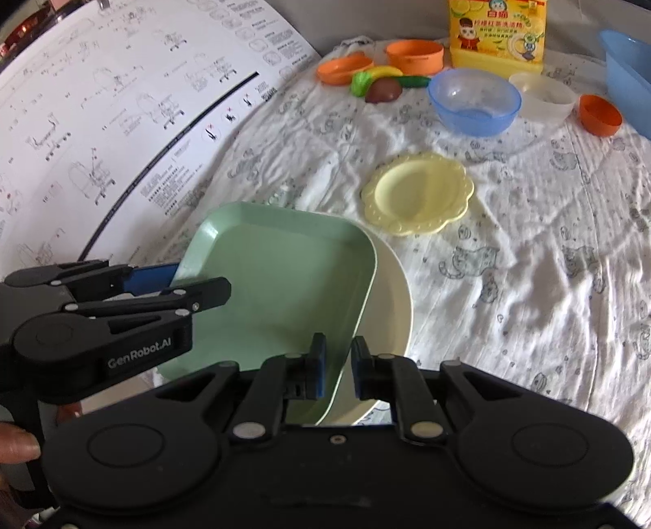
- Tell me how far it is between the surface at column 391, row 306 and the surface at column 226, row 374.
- about 13.2 cm
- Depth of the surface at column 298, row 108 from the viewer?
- about 40.3 cm
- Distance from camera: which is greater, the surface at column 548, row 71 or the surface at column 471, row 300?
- the surface at column 548, row 71
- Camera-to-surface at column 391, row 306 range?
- about 19.4 cm
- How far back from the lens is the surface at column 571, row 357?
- about 16.0 cm
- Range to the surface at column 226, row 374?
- about 8.2 cm
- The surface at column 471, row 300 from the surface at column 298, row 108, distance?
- about 36.4 cm
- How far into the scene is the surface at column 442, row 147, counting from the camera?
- about 28.4 cm
